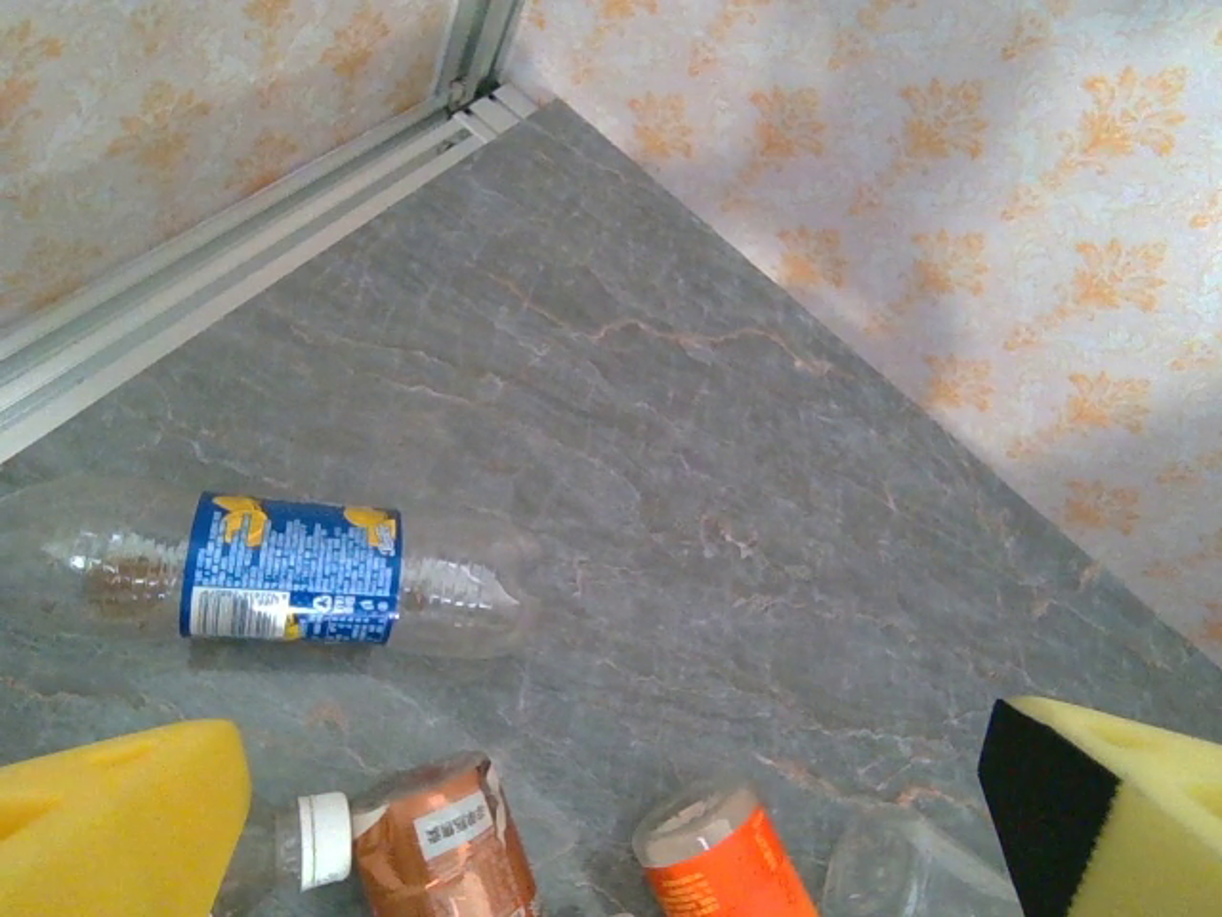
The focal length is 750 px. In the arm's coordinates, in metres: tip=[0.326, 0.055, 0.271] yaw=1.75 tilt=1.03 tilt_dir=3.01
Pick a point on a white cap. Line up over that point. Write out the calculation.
White cap: at (325, 812)
Spot straight below the gripper: (346, 827)
Offset right in the image: about -0.007 m
Offset up in the image: about 0.004 m
Image right, in the arm's axes = (cos(yaw), sin(yaw)) = (cos(1.75), sin(1.75)) = (-0.178, 0.984)
Image up, in the arm's axes = (-sin(yaw), cos(yaw)) = (-0.984, -0.178)
Move = offset right * image right + offset up * image up = -0.007 * (-0.178, 0.984) + 0.004 * (-0.984, -0.178) = (-0.003, -0.008) m
Goal = tip + move = (0.326, 0.055) + (-0.003, -0.008) = (0.323, 0.047) m
Distance to move = sqrt((-0.003)^2 + (-0.008)^2) = 0.009 m
Lined up before moving (within 0.02 m)? 0.009 < 0.02, so yes
